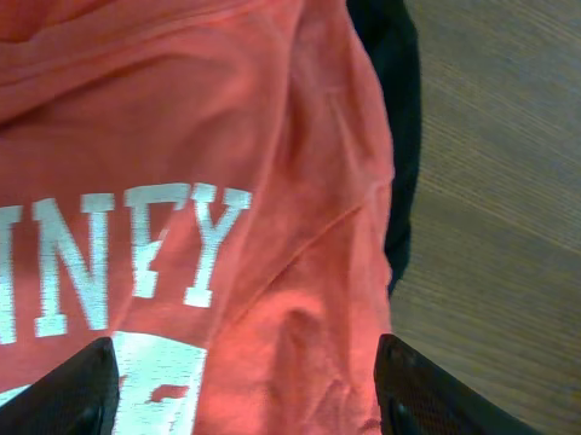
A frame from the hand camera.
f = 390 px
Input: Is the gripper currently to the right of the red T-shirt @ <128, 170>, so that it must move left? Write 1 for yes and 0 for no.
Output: 1
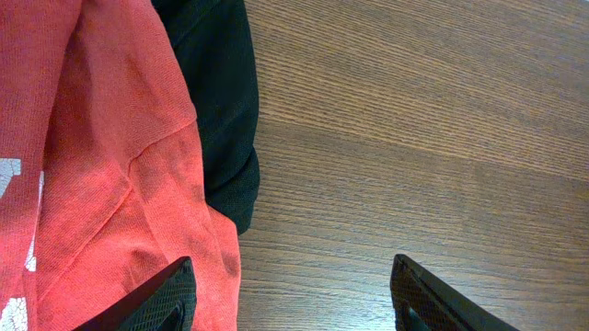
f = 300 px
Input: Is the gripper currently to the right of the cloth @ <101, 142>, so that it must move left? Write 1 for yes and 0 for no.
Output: 1
